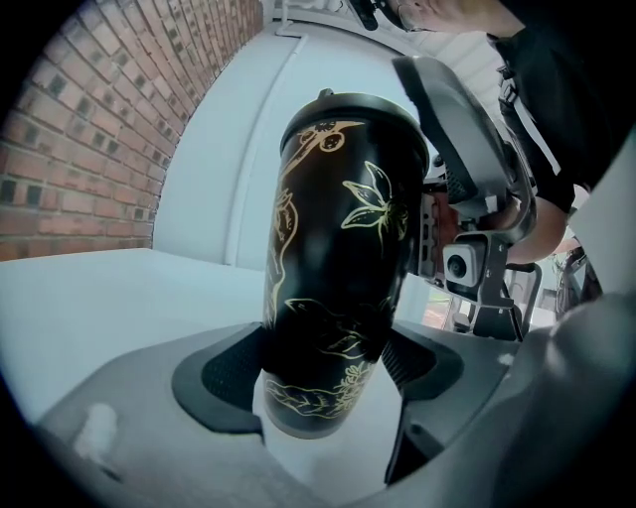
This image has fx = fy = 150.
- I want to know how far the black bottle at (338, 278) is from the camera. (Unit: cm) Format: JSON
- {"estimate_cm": 6.9}
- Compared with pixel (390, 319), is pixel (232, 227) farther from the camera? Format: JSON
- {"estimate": true}
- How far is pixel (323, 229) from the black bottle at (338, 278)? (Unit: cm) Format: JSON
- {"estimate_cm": 2.4}
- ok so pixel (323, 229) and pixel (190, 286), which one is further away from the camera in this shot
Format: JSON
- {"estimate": "pixel (190, 286)"}
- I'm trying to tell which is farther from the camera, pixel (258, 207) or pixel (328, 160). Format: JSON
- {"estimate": "pixel (258, 207)"}
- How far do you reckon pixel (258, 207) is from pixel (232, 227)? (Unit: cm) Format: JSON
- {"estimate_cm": 12.6}
